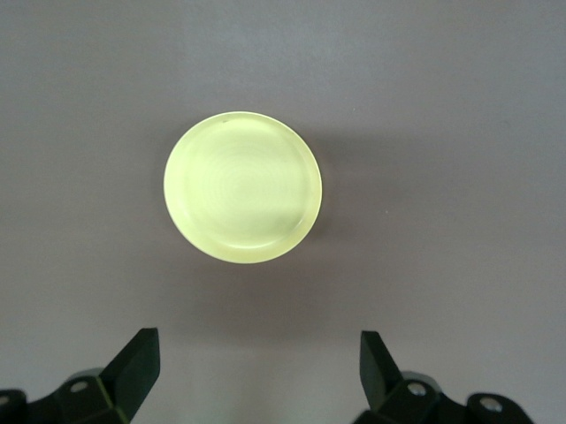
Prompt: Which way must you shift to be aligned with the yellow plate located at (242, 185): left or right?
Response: Left.

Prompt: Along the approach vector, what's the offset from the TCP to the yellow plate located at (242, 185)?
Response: 26.1 centimetres.

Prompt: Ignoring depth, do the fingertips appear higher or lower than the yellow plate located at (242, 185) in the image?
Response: Lower.

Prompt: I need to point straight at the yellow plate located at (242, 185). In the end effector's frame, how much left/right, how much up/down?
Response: 3.8 centimetres left; 6.4 centimetres up.

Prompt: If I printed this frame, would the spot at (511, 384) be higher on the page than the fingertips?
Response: No.

